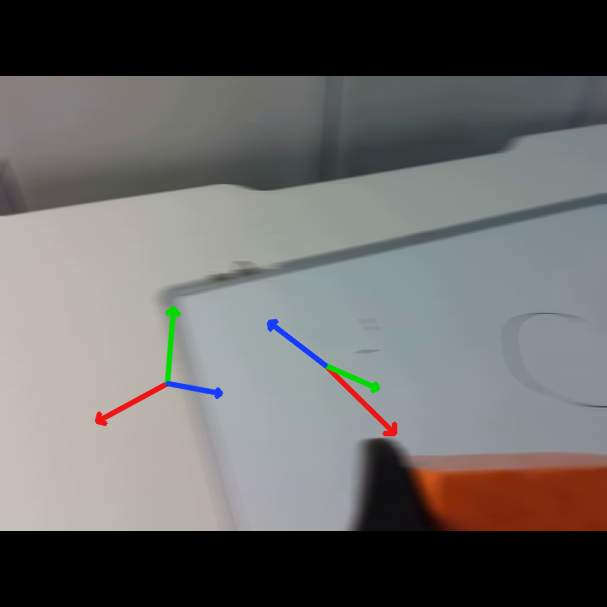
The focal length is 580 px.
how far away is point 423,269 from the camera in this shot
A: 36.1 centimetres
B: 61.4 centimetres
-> B: 61.4 centimetres
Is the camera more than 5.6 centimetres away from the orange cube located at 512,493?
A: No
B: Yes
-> B: Yes
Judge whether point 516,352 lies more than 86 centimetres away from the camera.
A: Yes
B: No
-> B: No
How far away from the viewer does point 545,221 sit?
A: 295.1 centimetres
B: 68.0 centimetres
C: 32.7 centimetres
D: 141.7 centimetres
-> B: 68.0 centimetres
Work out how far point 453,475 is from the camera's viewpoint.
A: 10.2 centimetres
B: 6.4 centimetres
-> A: 10.2 centimetres
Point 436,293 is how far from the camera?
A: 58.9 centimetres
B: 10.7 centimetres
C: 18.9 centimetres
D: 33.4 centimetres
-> A: 58.9 centimetres
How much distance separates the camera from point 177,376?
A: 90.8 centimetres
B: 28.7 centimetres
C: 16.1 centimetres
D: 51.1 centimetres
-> D: 51.1 centimetres
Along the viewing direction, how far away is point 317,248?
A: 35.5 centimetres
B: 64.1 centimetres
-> B: 64.1 centimetres
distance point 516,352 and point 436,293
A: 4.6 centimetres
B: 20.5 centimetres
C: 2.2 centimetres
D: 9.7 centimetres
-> D: 9.7 centimetres
